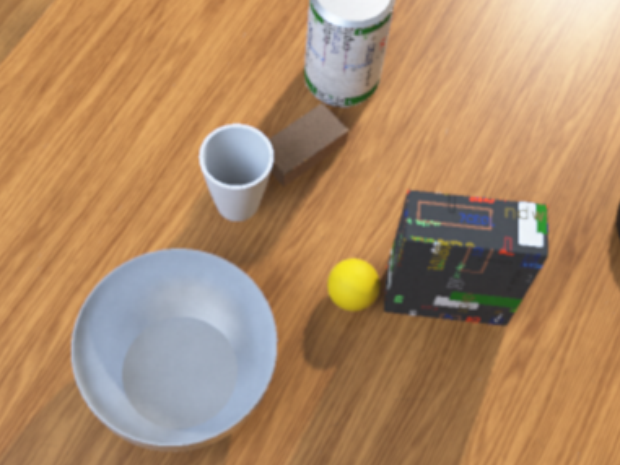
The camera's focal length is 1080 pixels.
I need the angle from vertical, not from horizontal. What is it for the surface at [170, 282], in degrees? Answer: 27 degrees
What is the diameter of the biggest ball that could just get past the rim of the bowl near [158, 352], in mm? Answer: 139 millimetres
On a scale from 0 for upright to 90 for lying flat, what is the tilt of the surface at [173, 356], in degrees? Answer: 90 degrees
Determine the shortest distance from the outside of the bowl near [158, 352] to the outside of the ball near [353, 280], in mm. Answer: 61 millimetres
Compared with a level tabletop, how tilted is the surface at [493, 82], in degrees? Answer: 0 degrees
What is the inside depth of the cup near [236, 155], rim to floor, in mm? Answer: 74 millimetres
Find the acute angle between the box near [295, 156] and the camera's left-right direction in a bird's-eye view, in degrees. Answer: 39 degrees
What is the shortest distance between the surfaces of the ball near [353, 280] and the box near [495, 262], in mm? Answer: 6 millimetres
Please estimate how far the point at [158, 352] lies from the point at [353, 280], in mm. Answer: 155 millimetres
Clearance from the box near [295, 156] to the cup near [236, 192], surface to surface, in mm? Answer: 18 millimetres
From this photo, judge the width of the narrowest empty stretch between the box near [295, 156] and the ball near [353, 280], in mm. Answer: 87 millimetres
